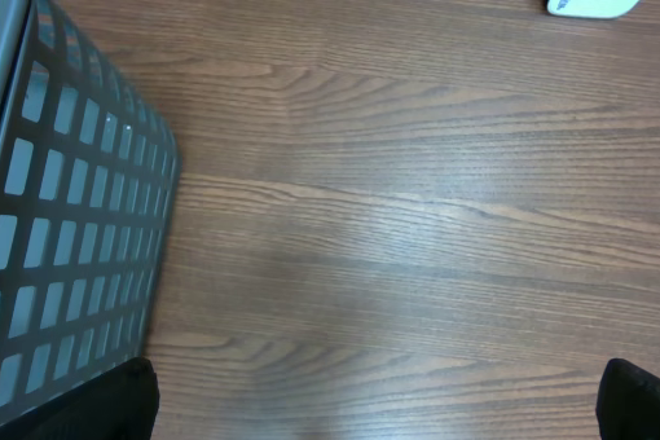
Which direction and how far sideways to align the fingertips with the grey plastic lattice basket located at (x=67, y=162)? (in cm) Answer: The TCP must translate sideways to align with the grey plastic lattice basket located at (x=67, y=162), by 16.7 centimetres left.
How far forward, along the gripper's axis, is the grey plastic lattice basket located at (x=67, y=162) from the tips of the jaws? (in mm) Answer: Along the tool axis, the grey plastic lattice basket located at (x=67, y=162) sits beyond the tool tip by 153 millimetres.
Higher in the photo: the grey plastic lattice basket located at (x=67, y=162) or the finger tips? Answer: In the photo, the grey plastic lattice basket located at (x=67, y=162) appears higher than the finger tips.
